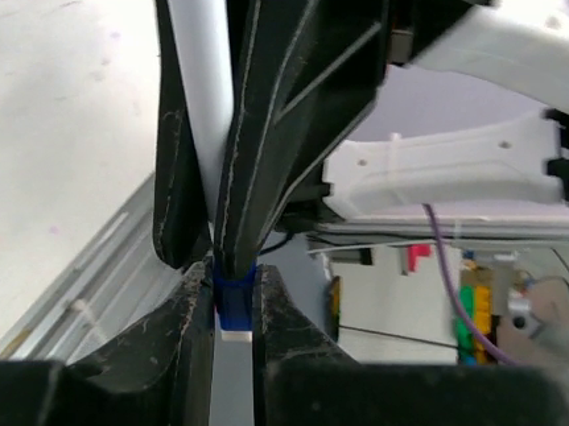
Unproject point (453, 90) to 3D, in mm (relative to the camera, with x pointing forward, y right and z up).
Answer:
(733, 234, 170)

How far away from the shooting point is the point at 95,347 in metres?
0.400

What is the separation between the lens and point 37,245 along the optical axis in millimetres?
342

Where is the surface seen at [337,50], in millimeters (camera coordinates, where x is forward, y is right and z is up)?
(132, 13, 41)

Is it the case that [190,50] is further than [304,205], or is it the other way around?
[304,205]

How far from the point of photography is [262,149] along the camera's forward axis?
0.107 m

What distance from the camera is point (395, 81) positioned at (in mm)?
756

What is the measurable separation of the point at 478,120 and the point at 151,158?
0.487 meters

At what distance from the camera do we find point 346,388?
3.3 centimetres

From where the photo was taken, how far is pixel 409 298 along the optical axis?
2831mm

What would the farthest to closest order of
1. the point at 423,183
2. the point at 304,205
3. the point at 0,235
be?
the point at 304,205 → the point at 423,183 → the point at 0,235

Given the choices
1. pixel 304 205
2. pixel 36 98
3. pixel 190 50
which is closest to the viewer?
pixel 190 50

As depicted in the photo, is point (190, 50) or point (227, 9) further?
point (227, 9)

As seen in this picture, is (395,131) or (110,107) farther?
(395,131)

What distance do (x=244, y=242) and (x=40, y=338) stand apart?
0.295 metres

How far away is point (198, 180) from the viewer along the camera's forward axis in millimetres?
119

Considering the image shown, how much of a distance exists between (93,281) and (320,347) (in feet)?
1.150

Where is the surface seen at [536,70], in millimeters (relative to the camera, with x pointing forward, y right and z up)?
(282, 134, 76)

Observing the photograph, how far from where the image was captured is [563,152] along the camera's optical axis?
39.8cm

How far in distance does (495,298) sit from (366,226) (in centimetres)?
34.0

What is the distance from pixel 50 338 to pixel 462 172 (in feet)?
1.125

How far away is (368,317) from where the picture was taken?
2.867 metres
